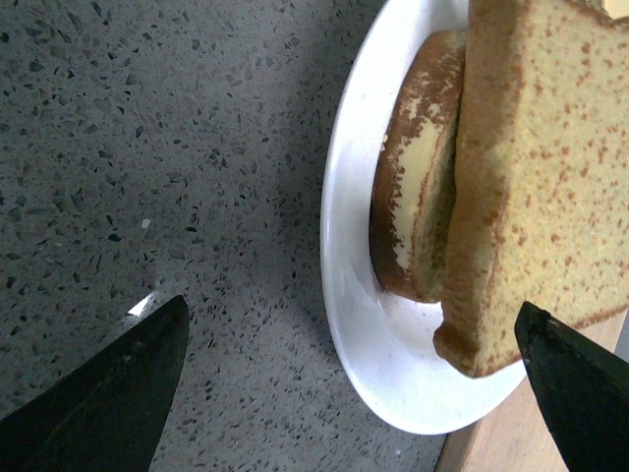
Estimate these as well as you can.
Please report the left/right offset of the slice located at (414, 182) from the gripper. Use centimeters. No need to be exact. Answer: It comes to 2cm to the right.
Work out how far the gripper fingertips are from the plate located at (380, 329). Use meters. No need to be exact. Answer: Looks like 0.04m.
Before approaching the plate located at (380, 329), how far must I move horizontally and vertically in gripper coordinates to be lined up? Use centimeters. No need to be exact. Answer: The gripper should go 1cm to the right and 3cm down.
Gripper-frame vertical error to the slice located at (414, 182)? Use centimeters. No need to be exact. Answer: In the gripper frame, the vertical correction needed to align with the slice located at (414, 182) is 2cm up.
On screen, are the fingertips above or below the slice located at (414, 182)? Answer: The fingertips appear below the slice located at (414, 182) in the shot.
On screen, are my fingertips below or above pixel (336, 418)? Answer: The fingertips appear above pixel (336, 418) in the shot.
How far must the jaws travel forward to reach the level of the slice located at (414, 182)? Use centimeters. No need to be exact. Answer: That'd be 4cm.
